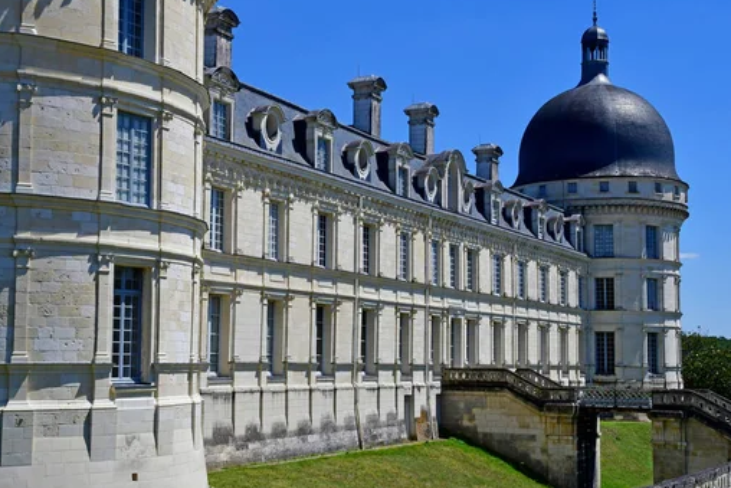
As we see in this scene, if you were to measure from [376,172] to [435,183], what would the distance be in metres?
4.51

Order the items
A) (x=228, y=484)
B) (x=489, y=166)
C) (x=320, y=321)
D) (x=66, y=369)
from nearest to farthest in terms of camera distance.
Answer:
(x=66, y=369) < (x=228, y=484) < (x=320, y=321) < (x=489, y=166)

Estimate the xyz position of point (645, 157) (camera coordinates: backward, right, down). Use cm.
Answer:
(-5805, 1511, -466)

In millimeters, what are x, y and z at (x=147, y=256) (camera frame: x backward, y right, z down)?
(-18905, -3872, 230)

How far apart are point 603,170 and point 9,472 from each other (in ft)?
148

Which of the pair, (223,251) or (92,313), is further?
(223,251)

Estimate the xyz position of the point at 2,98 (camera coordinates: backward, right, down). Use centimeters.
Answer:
(-1725, -591, -236)

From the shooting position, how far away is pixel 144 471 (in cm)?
1839

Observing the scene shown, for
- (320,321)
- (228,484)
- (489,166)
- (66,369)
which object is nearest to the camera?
(66,369)

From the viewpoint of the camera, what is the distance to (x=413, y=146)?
44.5m

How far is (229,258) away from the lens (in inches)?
1108

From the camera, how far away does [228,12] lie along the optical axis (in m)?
30.2

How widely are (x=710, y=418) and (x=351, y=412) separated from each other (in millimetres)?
12444

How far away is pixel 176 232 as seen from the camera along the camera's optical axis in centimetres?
1973

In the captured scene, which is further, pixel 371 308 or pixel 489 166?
pixel 489 166

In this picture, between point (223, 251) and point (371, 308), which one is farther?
point (371, 308)

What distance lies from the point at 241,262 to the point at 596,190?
33.0 metres

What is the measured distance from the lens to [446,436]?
39.3 metres

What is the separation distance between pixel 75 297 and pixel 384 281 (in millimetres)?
19540

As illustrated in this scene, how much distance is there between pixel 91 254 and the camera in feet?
58.9

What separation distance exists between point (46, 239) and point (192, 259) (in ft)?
11.3

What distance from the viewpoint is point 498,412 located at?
1506 inches

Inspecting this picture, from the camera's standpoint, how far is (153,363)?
19.0 metres
